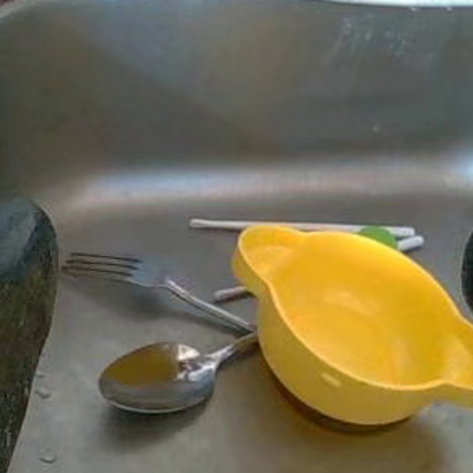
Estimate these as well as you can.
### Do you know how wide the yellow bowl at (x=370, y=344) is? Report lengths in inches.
around 4.7 in

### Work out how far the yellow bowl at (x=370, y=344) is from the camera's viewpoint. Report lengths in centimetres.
around 34.4 cm

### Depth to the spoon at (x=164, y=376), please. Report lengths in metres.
around 0.319 m

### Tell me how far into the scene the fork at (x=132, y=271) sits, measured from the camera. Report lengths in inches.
around 14.9 in

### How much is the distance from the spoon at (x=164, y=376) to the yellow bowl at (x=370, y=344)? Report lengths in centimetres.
around 11.0 cm

